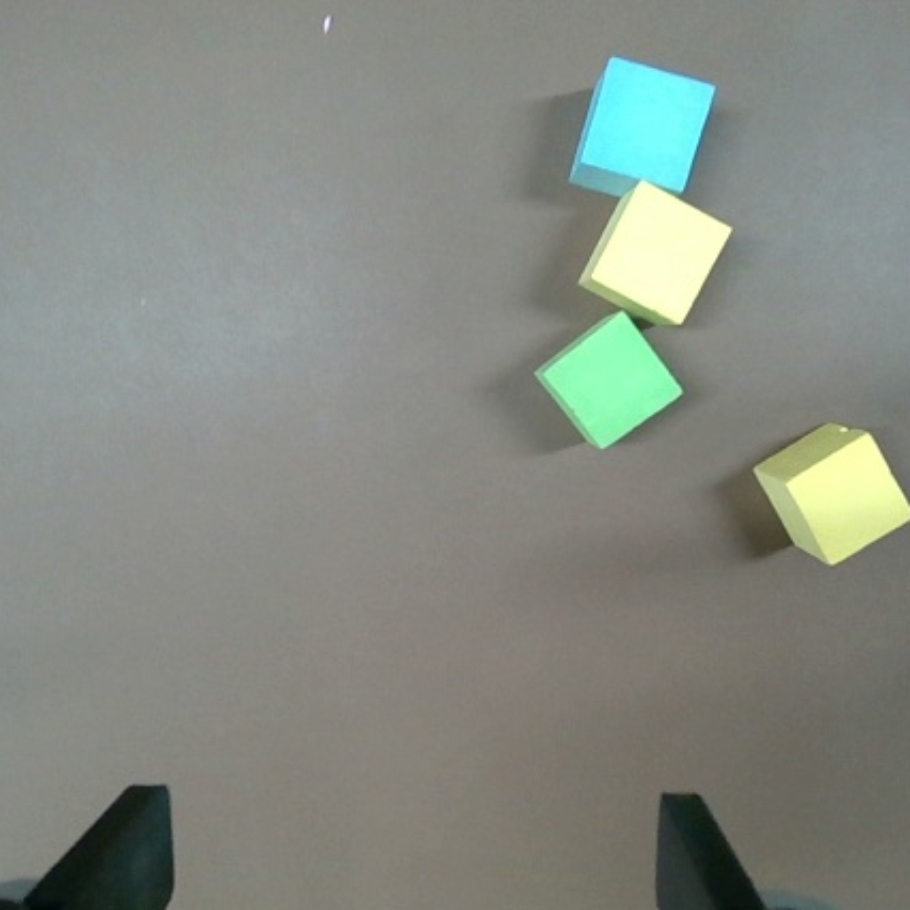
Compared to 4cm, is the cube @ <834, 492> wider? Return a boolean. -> true
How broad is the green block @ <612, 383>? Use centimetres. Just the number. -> 6.2
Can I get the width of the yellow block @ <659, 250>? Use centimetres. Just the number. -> 6.4
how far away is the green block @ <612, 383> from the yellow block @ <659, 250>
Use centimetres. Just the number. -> 7.9
